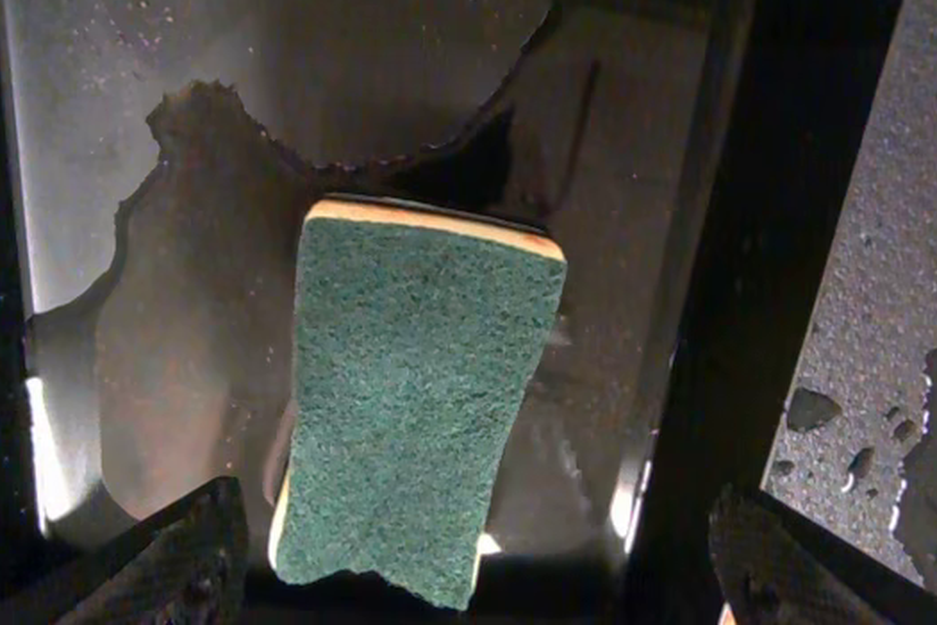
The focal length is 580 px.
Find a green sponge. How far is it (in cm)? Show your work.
Position in the image: (431, 286)
Endpoints: (296, 387), (512, 421)
Span in pixels = √((512 - 296)² + (421 - 387)²) = 219 px
Real span ≈ 4.9 cm
Depth = focal length · real span / span in pixels = 580 · 4.9 / 219 = 13.0 cm
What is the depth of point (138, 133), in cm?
13.6
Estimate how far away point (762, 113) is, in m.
0.139
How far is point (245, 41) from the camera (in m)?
0.132
